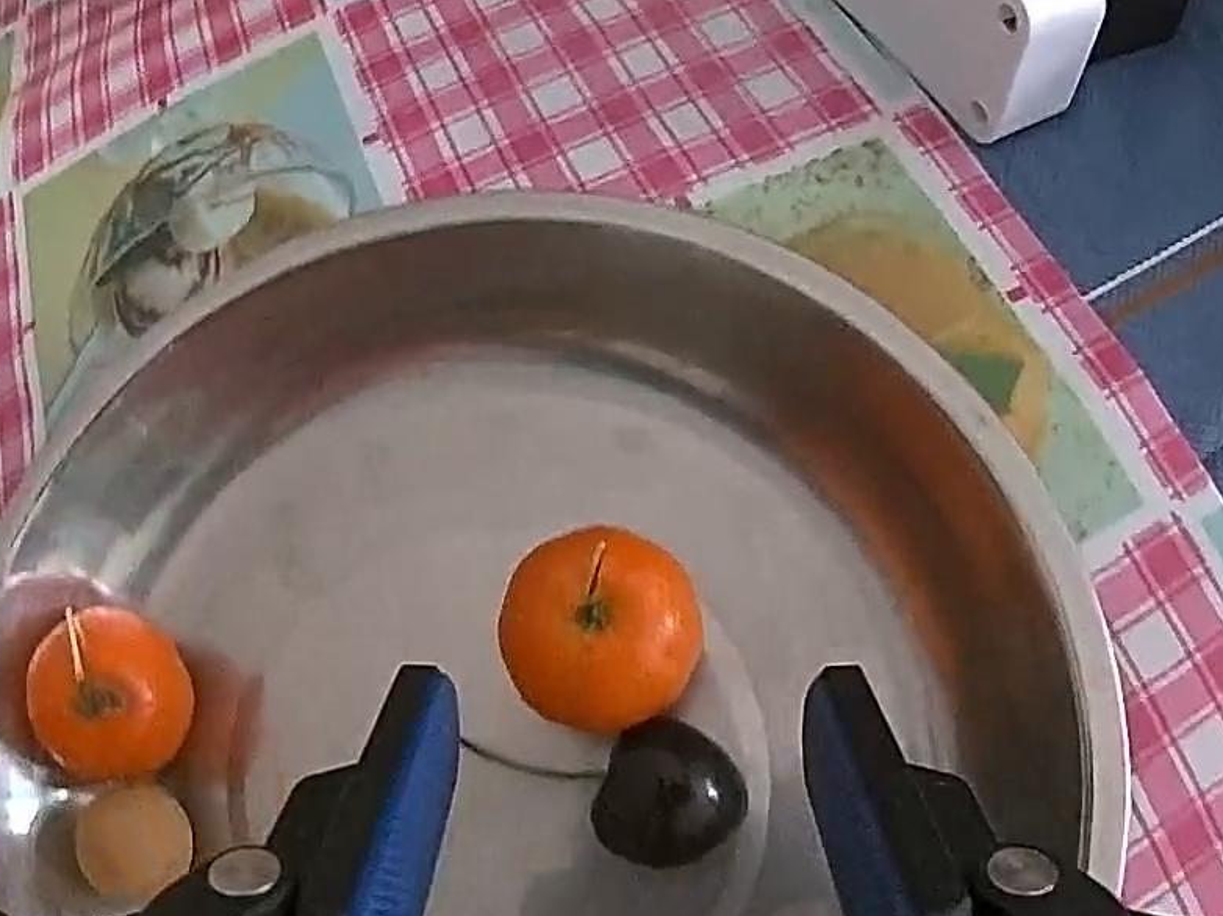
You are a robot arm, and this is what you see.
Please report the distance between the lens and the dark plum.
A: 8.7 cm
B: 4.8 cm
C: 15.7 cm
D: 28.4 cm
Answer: C: 15.7 cm
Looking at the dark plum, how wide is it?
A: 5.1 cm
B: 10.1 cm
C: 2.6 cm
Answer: C: 2.6 cm
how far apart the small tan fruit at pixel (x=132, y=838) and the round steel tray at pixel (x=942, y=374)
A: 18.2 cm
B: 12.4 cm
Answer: A: 18.2 cm
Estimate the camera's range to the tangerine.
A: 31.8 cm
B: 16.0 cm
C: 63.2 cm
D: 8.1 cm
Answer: B: 16.0 cm
